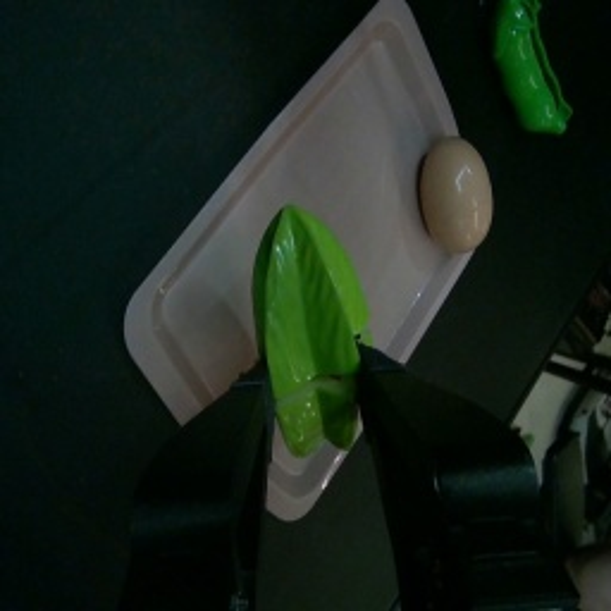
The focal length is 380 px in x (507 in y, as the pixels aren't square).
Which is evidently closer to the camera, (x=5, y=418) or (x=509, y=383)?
(x=5, y=418)

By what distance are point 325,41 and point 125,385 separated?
0.558ft

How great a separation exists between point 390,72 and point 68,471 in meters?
0.237

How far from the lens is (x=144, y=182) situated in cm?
16.9

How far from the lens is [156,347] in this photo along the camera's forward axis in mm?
173

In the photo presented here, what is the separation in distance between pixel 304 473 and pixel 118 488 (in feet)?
0.338

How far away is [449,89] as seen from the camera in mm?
257

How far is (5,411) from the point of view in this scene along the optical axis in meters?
0.156

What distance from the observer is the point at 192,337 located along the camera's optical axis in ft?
0.610

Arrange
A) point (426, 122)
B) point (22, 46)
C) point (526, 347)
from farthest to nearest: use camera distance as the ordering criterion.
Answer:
1. point (526, 347)
2. point (426, 122)
3. point (22, 46)

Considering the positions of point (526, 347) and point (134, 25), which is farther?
point (526, 347)

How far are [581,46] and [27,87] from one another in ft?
1.283

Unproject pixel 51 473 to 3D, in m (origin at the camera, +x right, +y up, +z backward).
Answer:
(-0.115, -0.056, -0.167)

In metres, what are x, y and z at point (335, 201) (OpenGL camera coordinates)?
(0.016, 0.046, -0.213)

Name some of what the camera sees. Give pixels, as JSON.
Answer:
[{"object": "starfruit", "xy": [311, 323]}]

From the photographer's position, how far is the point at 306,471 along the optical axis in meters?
0.230

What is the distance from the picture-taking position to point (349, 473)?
0.819 feet

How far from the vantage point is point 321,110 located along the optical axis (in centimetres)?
20.3
